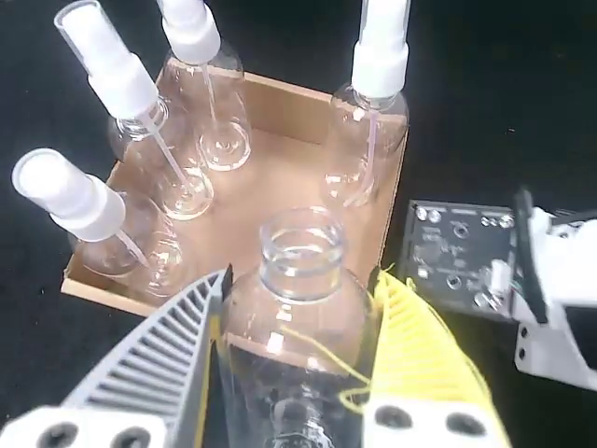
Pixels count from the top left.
hey which is further back, the cardboard box @ <280, 154> or pixel <301, 17> pixel <301, 17>
Find the distance between pixel <230, 235> and the camera. Answer in cm. A rough figure will do. Leave out the unit. 31
how far away is pixel <98, 32> from the camera in this shot
Answer in cm. A rough figure will do. Leave out the unit. 18
does pixel <519, 120> exceed 80 cm in distance from the camera
Reply YES or NO. NO.
Estimate depth: pixel <247, 42>. Answer in cm. A rough figure will do. Leave out the unit. 38
